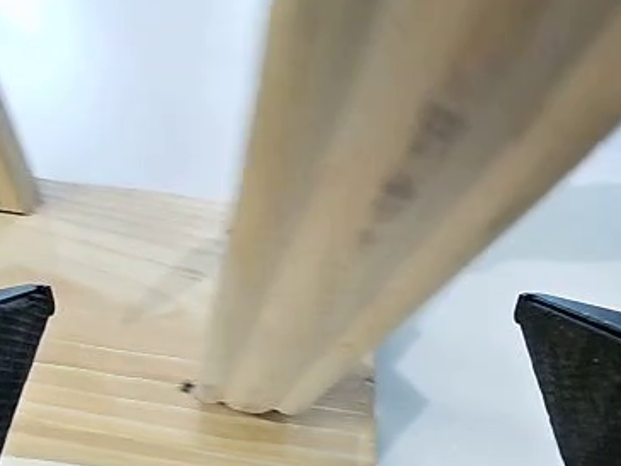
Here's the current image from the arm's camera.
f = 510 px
closer to viewer the spot at <233, 369> vs the spot at <489, 19>:
The spot at <489, 19>.
point-to-point distance the spot at <142, 415>–the spot at <233, 369>:
5.4 cm.
the spot at <142, 415> vs the spot at <543, 356> closest:
The spot at <543, 356>.
the spot at <419, 386> depth estimate:
22.9 cm.
